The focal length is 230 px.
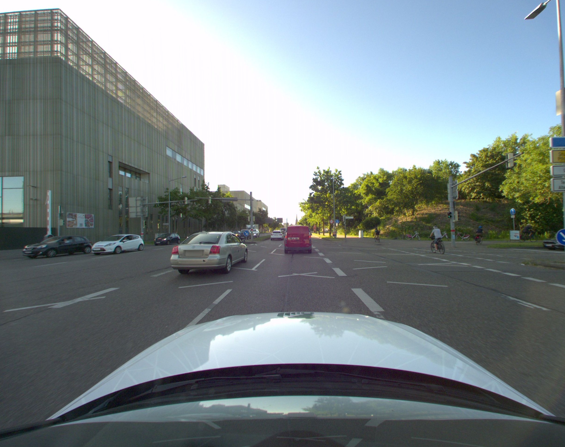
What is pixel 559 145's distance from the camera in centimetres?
763

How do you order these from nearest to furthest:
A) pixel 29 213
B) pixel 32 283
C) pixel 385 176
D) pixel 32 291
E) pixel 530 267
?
1. pixel 32 291
2. pixel 32 283
3. pixel 530 267
4. pixel 29 213
5. pixel 385 176

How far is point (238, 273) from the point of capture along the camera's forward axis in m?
7.78

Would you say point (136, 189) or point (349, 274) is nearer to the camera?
point (349, 274)

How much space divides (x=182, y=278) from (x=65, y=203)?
30.3 metres

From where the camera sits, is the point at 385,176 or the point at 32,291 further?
the point at 385,176

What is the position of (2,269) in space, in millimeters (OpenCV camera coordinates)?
(-12734, 2075, 10895)

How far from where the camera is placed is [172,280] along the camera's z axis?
6.82 m

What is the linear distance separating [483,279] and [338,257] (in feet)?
21.0

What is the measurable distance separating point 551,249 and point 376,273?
17352 millimetres

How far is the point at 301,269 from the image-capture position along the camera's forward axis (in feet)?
27.6

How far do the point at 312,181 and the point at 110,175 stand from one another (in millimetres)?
31370

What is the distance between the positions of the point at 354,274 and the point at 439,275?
2544 mm

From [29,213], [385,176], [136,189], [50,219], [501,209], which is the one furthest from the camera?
[385,176]

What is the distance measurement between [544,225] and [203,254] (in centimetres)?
3622

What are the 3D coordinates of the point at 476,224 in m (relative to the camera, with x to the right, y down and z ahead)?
(26.28, 0.09, 29.19)

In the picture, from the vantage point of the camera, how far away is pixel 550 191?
767cm

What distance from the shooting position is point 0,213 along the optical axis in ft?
95.1

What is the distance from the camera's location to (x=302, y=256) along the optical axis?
12384 millimetres

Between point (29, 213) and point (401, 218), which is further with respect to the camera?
point (401, 218)

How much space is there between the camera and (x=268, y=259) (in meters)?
11.7

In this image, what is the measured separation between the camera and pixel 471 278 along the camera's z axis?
6055 mm

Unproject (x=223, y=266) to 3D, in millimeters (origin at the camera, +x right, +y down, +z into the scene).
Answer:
(-1901, 1404, 7491)
